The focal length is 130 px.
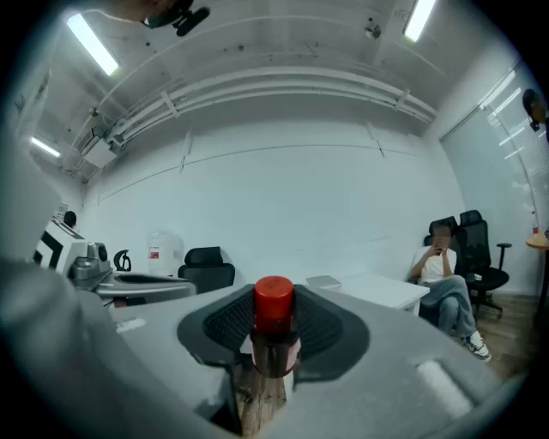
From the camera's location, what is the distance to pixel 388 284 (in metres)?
0.664

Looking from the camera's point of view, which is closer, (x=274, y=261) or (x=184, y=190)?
(x=274, y=261)

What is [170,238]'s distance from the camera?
39.50 inches

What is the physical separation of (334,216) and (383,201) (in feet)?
2.013

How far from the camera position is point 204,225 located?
1.127 metres

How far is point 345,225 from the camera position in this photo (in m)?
1.076

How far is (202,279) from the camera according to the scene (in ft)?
3.001

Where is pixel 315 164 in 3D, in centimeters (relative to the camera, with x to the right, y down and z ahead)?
(39.8, -54.9, 120.4)

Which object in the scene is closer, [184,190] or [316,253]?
[316,253]

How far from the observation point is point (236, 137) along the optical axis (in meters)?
1.323

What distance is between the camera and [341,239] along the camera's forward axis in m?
1.054

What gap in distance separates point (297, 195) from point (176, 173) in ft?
4.606

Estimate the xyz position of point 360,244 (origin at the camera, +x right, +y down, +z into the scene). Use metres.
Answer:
(0.771, 0.232, 1.037)

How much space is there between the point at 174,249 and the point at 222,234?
1.671ft

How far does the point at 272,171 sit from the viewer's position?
120.3cm

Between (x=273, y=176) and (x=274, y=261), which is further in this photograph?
(x=273, y=176)

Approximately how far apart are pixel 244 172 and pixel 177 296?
1.246 m

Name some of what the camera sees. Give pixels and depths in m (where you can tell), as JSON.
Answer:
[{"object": "box", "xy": [324, 281], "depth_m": 0.783}, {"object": "small bottle", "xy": [273, 336]}]
